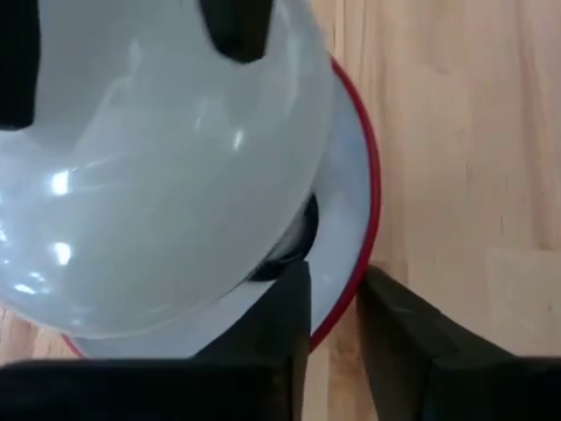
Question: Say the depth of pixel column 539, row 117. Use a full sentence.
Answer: Pixel column 539, row 117 sits 23.9 cm from the camera.

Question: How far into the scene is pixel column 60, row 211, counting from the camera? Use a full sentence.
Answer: From where the picture was taken, pixel column 60, row 211 is about 8.4 cm away.

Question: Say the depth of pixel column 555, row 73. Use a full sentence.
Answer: Along the camera's viewing axis, pixel column 555, row 73 is 24.6 cm out.

